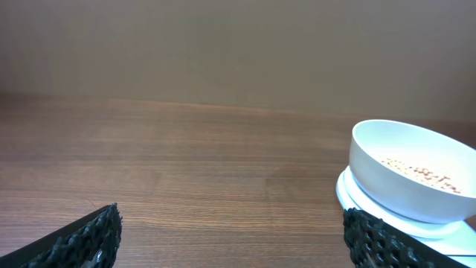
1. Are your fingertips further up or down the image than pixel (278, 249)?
Up.
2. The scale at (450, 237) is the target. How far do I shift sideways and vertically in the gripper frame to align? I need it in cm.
Right by 25.1 cm; down by 16.2 cm.
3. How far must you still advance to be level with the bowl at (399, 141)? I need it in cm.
About 26.0 cm.
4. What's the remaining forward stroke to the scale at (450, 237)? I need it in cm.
About 13.1 cm.
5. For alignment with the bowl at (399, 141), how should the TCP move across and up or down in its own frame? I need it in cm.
Right by 24.8 cm; down by 10.0 cm.
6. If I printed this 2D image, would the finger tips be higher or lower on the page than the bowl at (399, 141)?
Lower.
